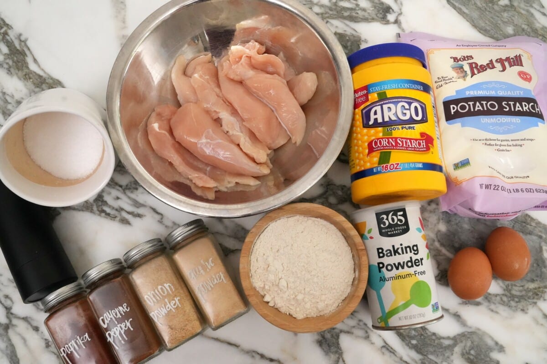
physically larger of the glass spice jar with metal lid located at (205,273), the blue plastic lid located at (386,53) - The glass spice jar with metal lid.
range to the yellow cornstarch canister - 0.49 metres.
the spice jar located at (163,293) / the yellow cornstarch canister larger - The yellow cornstarch canister.
